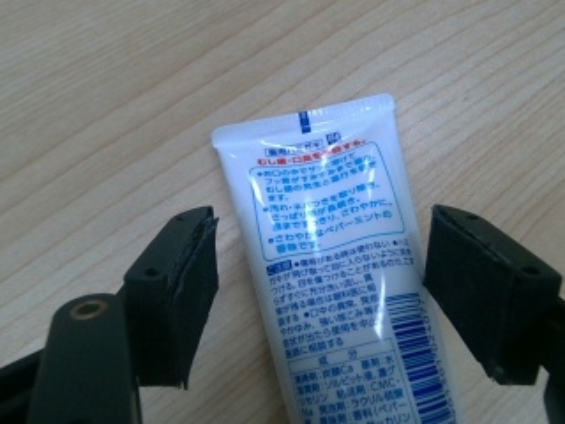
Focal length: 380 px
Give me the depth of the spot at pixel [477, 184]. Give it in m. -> That's 0.130 meters.
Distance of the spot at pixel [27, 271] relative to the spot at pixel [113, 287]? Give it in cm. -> Approximately 3.0 centimeters.
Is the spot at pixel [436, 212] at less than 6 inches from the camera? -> yes
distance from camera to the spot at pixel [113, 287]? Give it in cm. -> Looks like 12.5 centimeters.
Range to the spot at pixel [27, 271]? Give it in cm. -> 12.6 centimeters, roughly.
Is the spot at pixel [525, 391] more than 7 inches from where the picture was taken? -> no
